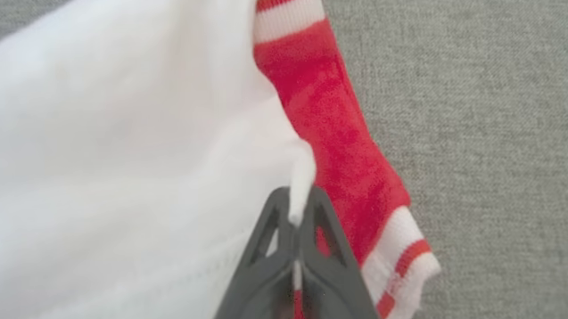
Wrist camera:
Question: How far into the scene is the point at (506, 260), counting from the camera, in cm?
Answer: 11.3 centimeters.

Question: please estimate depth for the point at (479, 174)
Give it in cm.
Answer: 12.1 centimeters.

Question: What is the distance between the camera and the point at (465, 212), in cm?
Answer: 11.7 centimeters.

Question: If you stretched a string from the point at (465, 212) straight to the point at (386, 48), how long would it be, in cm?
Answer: 5.6 centimeters.

